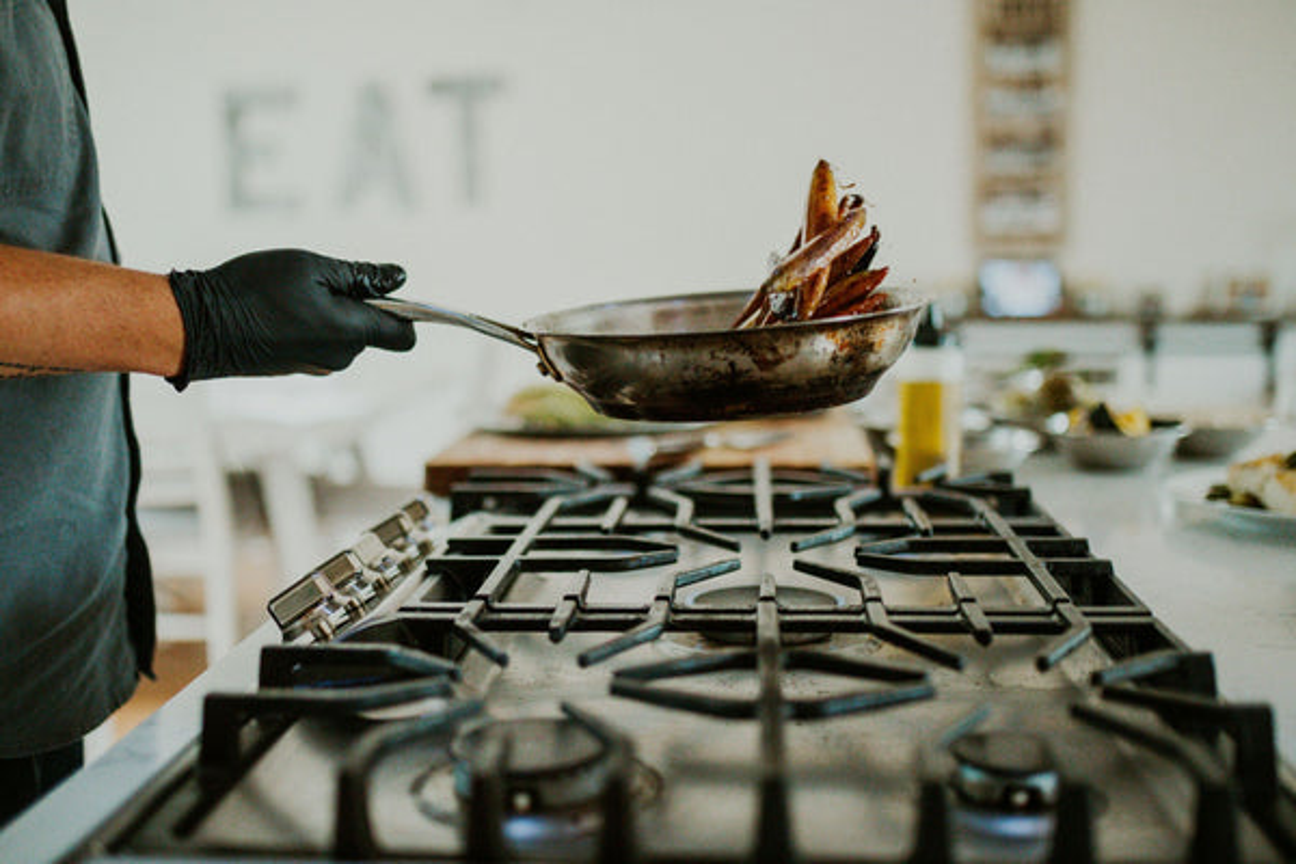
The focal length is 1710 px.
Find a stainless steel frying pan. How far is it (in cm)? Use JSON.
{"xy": [700, 355], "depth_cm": 115.5}
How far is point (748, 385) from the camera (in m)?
1.166
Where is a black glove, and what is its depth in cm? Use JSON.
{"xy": [284, 314], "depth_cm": 122.1}
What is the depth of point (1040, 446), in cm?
177.2
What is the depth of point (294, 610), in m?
1.072
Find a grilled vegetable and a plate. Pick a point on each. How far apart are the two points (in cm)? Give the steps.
Grilled vegetable: at (821, 262), depth ≈ 120.2 cm
Plate: at (582, 428), depth ≈ 174.9 cm
Gap in the image plane ≈ 22.2 cm
Depth gap = 174.9 − 120.2 = 54.7 cm
Distance = √(gap in the image plane² + depth gap²) = √(22.2² + 54.7²) = 59.0 cm
